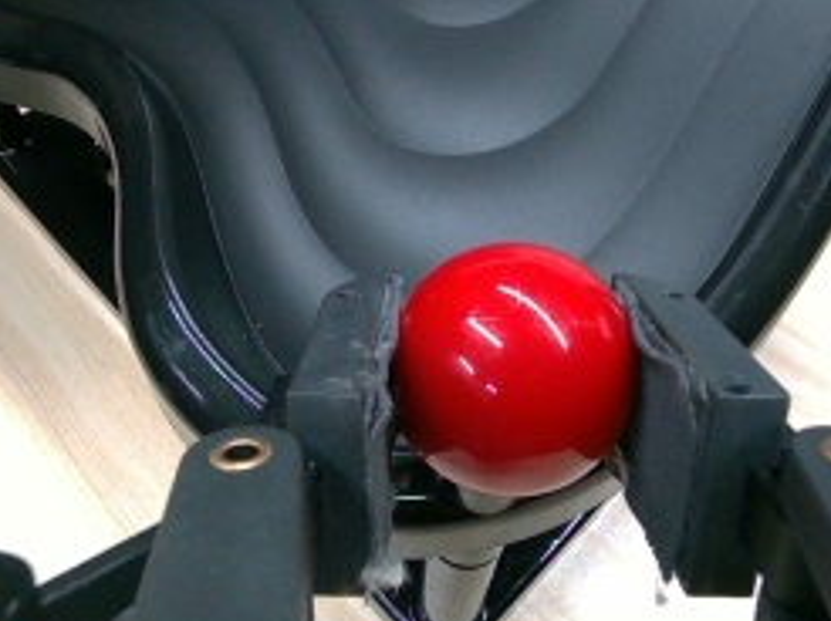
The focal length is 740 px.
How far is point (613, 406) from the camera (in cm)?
8.7
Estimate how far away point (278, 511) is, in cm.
6.2
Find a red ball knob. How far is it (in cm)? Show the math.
Pixel: (515, 359)
Opposite edges: (496, 494), (534, 247)
Size in pixels = sqrt((534 - 496)^2 + (494 - 247)^2) = 250 px
Real size: about 3.1 cm
Distance = focal length * real size / size in pixels = 740 * 3.1 / 250 = 9.2 cm
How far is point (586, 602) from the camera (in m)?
0.209
